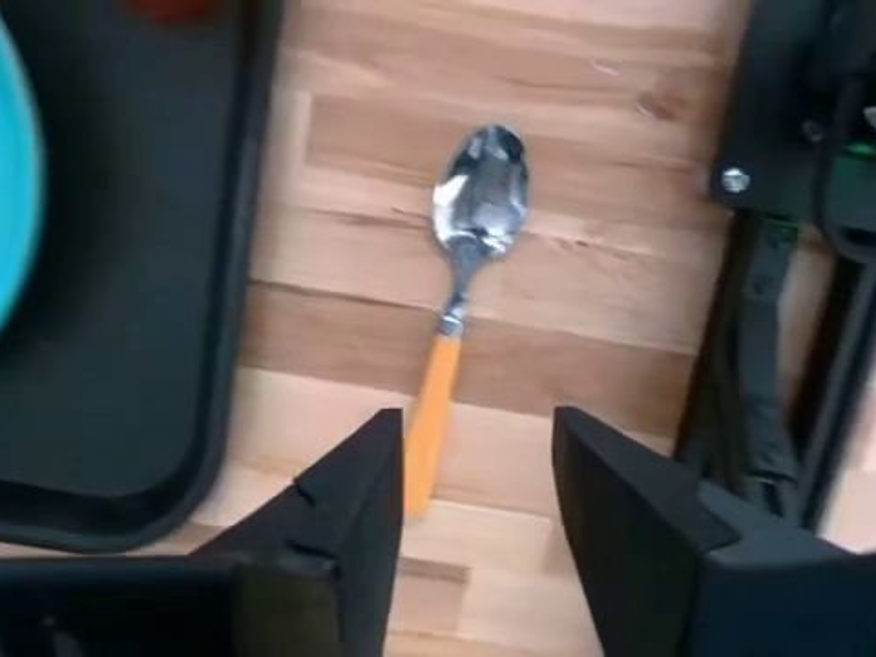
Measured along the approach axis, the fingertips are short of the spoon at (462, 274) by 17 centimetres.
